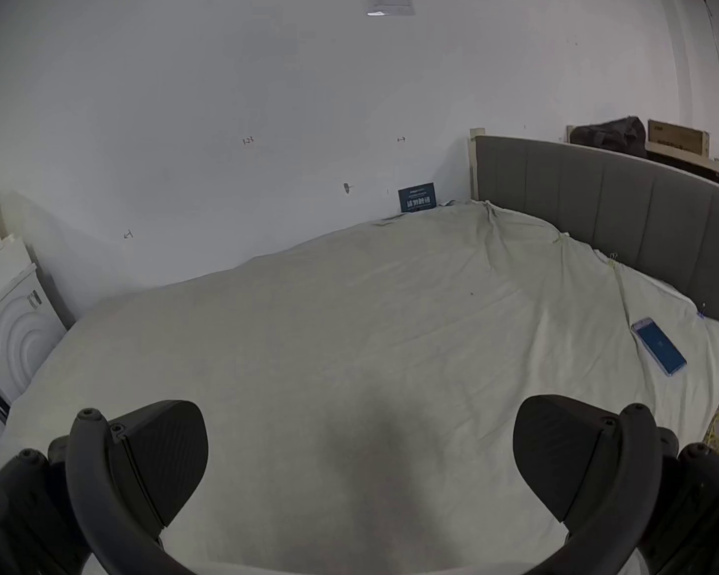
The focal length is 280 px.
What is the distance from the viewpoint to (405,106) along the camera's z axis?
98.8 centimetres

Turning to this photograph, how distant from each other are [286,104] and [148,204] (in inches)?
26.97

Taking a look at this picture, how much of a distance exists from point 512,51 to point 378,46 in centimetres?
73.8

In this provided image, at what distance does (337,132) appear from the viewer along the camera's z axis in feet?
3.22

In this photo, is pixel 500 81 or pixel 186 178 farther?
pixel 500 81

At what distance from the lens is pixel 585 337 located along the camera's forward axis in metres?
0.44

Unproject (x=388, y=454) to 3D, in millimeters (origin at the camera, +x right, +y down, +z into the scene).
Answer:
(42, 248, 374)

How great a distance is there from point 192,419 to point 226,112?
1107mm

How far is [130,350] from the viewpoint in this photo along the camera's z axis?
655 mm

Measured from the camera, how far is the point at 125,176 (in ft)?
2.69

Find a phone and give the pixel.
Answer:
[657, 346]

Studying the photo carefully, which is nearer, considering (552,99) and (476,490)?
(476,490)

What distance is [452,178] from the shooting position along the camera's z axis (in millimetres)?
1194

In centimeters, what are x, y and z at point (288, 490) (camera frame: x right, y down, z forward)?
(-10.4, 29.8, 33.8)

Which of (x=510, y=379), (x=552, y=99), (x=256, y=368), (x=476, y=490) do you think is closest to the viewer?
(x=476, y=490)

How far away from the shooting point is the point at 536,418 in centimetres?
7.7

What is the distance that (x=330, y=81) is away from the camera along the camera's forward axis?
2.865 feet

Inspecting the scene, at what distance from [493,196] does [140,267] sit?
1.55 m

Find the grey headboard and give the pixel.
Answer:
[619, 210]
